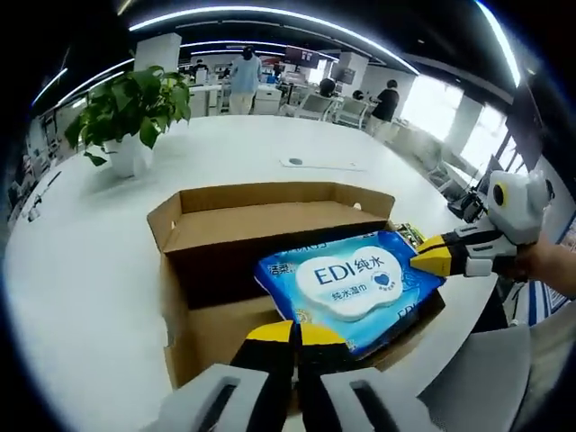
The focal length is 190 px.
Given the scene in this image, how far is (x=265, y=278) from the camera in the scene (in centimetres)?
16.4

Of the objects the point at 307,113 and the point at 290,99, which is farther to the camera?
the point at 290,99

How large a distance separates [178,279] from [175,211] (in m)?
0.11

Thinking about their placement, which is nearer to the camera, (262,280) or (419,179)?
(262,280)

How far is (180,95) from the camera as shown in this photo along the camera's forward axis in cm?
30.2

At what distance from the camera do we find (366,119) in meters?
2.79

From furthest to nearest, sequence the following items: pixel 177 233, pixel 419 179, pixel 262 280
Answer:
1. pixel 419 179
2. pixel 177 233
3. pixel 262 280

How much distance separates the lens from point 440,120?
286.8cm

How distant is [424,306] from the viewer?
0.645 feet

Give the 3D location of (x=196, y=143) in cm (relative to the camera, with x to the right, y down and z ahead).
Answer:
(-33.2, -30.0, 51.0)

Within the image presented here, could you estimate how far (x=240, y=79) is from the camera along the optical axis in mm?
1788

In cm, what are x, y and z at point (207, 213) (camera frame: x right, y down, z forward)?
(-14.0, -3.2, 27.2)

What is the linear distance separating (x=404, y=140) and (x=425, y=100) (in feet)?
4.65

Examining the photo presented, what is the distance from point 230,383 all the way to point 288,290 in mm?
109

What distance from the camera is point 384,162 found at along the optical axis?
0.72 m

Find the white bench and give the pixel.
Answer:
(81,270)

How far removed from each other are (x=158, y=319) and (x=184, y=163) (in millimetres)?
407

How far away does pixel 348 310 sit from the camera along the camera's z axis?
13.9 cm
